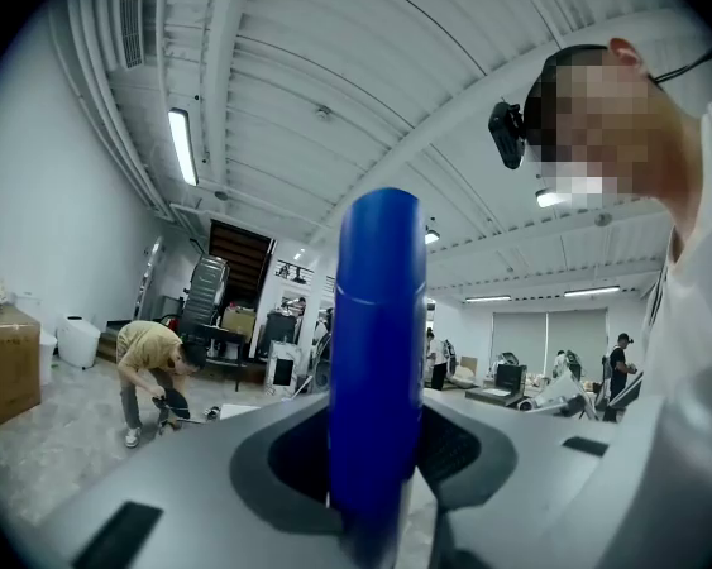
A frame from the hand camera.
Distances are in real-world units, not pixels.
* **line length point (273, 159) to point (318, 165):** 2 ft.
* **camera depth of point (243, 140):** 6 ft.
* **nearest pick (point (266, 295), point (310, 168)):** Point (310, 168).
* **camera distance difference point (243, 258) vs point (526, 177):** 9 ft.
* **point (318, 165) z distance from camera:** 7 ft.
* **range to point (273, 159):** 7 ft.
